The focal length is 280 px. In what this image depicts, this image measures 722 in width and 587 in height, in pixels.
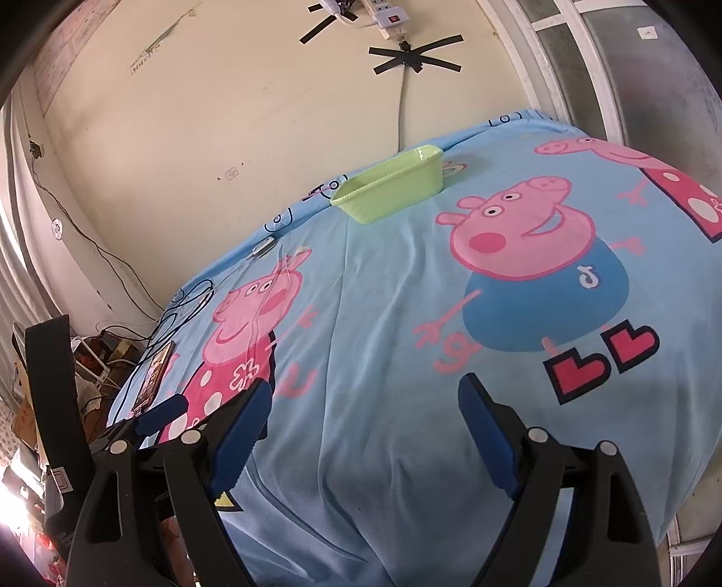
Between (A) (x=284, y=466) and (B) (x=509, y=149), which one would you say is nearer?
(A) (x=284, y=466)

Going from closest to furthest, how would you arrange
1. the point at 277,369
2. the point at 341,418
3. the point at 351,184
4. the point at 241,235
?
the point at 341,418 → the point at 277,369 → the point at 351,184 → the point at 241,235

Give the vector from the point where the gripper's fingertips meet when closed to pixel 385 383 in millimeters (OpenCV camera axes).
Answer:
(13, 11, 42)

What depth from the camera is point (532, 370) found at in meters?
0.127

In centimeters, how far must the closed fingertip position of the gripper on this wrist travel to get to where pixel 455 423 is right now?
5.3

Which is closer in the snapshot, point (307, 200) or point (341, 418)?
point (341, 418)

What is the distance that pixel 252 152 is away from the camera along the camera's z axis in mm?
545

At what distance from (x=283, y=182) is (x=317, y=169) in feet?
0.289

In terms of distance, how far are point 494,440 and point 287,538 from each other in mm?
143

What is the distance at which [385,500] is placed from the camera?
0.119m

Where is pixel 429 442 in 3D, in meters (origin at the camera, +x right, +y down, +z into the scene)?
(0.035, 0.070, 0.131)

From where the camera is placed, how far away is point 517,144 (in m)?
0.361

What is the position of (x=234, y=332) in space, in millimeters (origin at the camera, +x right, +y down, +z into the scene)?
(-170, 33, 339)

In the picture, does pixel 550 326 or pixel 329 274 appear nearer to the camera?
pixel 550 326

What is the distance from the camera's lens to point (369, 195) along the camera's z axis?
341 millimetres

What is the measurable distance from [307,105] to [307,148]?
10.4 cm

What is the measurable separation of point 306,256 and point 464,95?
51.4cm

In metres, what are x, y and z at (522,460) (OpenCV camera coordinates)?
(0.047, 0.045, 0.063)

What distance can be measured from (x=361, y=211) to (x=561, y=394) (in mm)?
325

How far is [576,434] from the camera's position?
9.0 centimetres

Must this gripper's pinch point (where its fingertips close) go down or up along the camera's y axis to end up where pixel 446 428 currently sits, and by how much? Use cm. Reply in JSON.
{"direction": "down", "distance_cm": 2.7}

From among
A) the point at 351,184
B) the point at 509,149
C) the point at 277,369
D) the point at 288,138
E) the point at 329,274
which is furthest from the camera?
the point at 288,138

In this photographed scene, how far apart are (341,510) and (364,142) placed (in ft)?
2.096

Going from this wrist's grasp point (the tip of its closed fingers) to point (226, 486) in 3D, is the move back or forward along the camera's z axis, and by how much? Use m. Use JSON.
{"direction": "back", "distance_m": 0.067}

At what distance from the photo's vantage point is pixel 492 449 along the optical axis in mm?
76

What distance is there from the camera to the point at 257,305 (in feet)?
1.202

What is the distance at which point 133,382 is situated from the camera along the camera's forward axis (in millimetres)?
450
